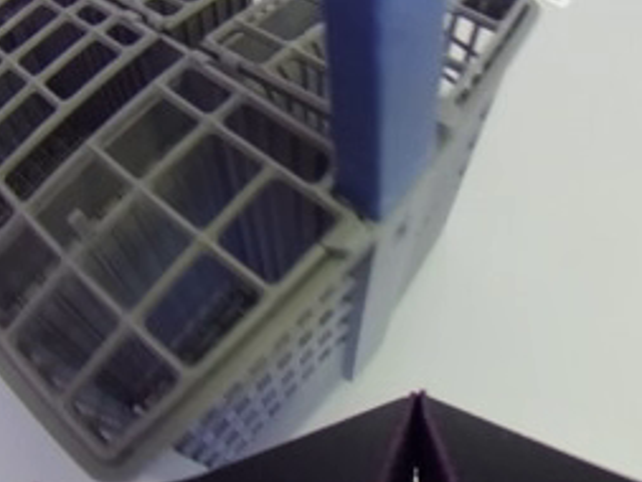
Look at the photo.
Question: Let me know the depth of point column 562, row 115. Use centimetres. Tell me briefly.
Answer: Seen from the camera, point column 562, row 115 lies at a depth of 27.2 centimetres.

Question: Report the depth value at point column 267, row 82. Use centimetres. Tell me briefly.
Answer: Point column 267, row 82 appears at a camera distance of 13.2 centimetres.

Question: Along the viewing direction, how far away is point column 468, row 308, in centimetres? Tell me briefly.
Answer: The camera sees point column 468, row 308 at a depth of 22.2 centimetres.

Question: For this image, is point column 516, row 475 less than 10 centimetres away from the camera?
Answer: Yes

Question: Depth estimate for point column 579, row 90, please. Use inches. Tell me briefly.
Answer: Point column 579, row 90 is at a depth of 11.1 inches.

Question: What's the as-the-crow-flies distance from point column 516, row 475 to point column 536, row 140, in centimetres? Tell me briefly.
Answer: Measured point to point, point column 516, row 475 and point column 536, row 140 are 23.3 centimetres apart.

